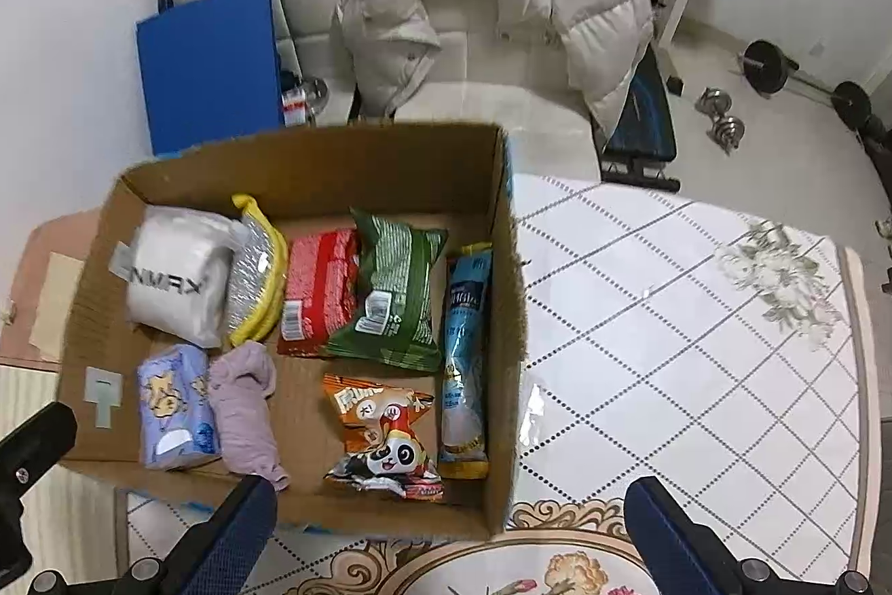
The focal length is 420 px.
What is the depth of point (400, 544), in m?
0.292
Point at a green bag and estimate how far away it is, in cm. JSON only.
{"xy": [389, 329], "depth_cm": 26.4}
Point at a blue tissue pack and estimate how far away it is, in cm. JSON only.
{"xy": [174, 408], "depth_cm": 28.4}
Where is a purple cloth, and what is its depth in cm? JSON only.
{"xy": [242, 377], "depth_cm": 28.0}
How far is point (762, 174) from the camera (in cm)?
115.3
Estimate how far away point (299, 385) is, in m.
0.313
